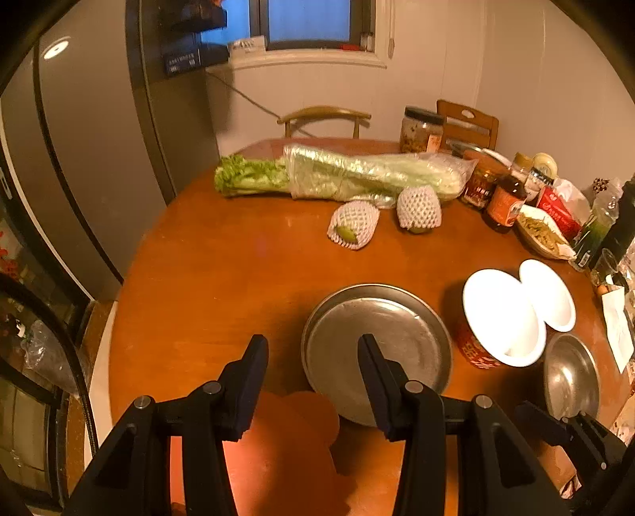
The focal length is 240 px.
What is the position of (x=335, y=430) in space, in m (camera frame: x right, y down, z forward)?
(0.014, 0.106, 0.143)

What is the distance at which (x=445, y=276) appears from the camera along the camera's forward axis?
275 millimetres

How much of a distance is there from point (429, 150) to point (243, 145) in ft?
3.542

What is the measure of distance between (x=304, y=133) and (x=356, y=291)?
1.203m

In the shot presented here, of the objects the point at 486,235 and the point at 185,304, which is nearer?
the point at 185,304

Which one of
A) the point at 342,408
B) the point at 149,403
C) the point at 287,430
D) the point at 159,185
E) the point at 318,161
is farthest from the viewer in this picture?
the point at 159,185

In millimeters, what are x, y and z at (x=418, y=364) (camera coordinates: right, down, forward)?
(96, 81, 202)

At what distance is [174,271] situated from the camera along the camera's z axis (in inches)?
10.81

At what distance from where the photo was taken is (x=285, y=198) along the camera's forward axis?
0.374 meters

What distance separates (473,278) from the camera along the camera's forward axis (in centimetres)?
20.1

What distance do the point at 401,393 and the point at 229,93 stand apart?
1.363m

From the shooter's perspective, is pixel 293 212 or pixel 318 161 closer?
pixel 318 161

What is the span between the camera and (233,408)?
0.072m

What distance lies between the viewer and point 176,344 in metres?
0.212

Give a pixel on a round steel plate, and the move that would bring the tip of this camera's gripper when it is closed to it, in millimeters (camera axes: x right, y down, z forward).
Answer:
(410, 344), offset (92, 29, 84)

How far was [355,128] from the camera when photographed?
1130 millimetres

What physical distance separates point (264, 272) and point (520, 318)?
0.293m

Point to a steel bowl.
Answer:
[572,376]

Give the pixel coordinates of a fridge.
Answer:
(99, 158)

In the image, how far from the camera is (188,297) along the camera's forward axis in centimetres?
25.0
